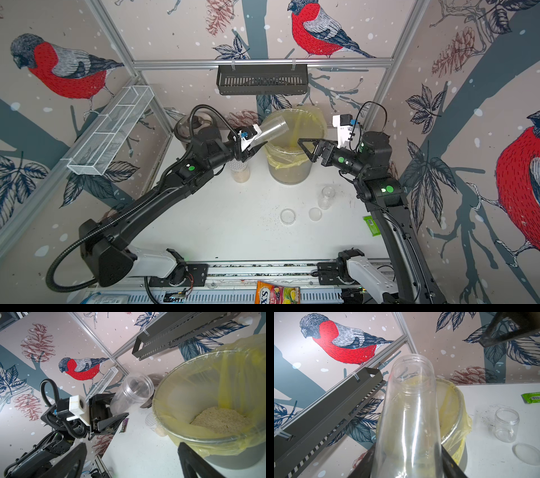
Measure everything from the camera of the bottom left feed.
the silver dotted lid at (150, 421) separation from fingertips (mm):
419
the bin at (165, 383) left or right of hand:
right
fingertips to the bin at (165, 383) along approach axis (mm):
278
